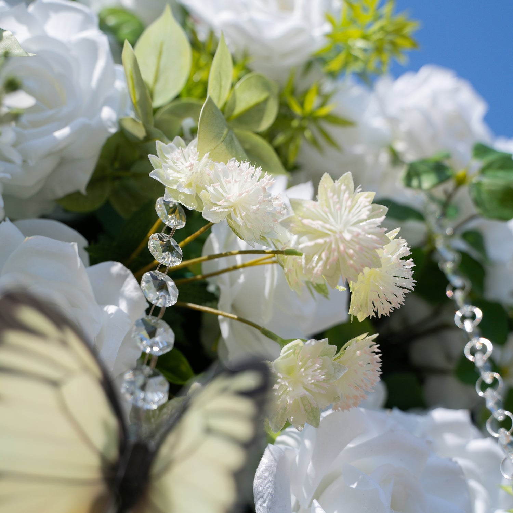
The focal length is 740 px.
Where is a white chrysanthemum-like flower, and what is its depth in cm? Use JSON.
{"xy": [338, 230], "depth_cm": 22.8}
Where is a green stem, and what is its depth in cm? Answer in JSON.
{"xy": [236, 253], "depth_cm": 26.4}
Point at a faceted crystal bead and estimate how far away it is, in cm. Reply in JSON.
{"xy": [144, 387], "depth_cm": 21.9}
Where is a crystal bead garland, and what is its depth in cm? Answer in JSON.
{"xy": [151, 325], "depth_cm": 23.6}
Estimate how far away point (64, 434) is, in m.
0.20
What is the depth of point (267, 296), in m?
0.30
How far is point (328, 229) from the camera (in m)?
0.23
